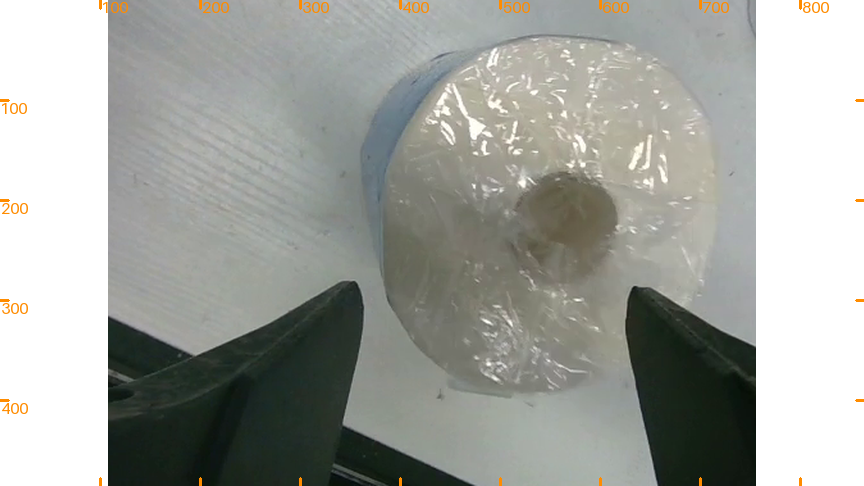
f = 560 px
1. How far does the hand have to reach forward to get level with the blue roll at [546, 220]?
2.2cm
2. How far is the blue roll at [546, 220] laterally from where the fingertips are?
1.6cm to the right
